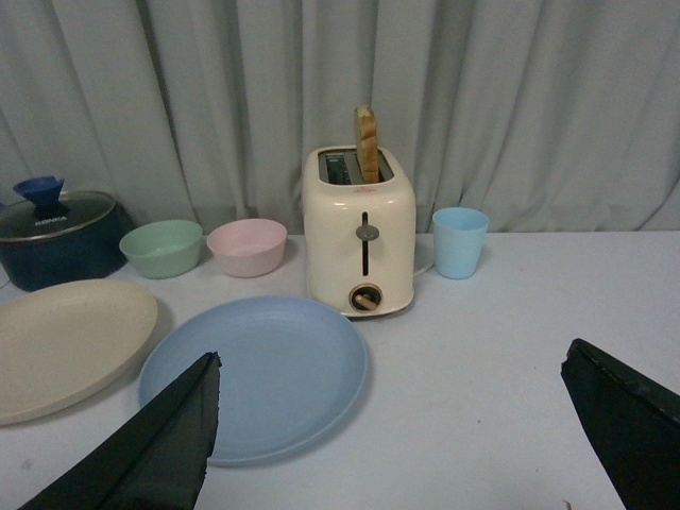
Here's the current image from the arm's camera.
the light blue cup width = 65 mm
distance between the beige plate located at (71,335) and the pink bowl located at (256,259) = 244 mm
the light blue cup overall length = 104 mm
depth to the dark pot = 562 mm
farther from camera (the blue plate located at (293,356) vs the light blue cup) = the light blue cup
